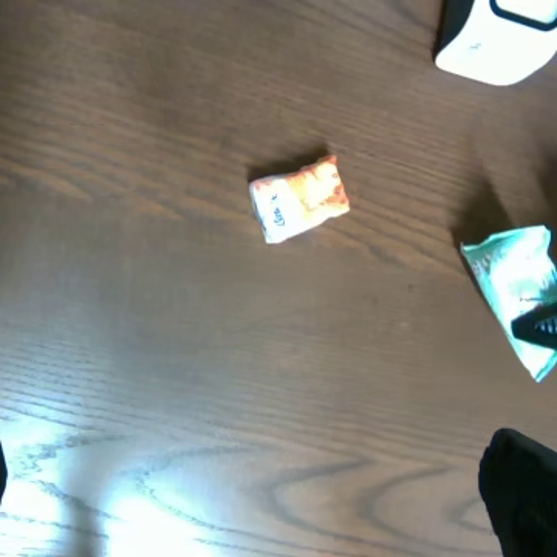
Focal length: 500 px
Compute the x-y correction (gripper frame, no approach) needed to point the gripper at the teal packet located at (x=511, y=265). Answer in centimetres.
Right by 23.8 centimetres and down by 10.9 centimetres.
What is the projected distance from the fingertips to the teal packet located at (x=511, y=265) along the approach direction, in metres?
About 0.329 metres.
